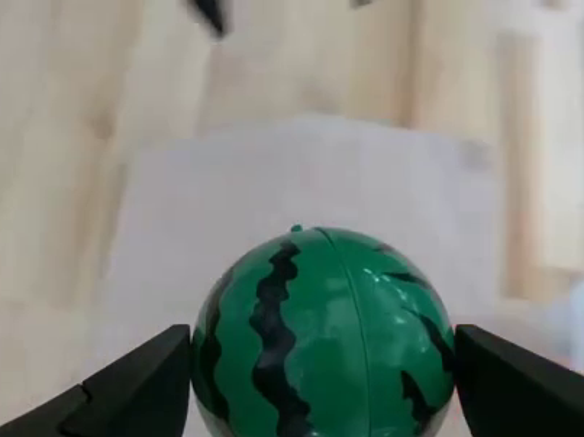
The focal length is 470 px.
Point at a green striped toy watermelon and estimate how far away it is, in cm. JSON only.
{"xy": [325, 348], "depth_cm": 8.8}
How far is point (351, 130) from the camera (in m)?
0.302
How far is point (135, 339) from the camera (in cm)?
25.0
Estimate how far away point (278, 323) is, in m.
0.090
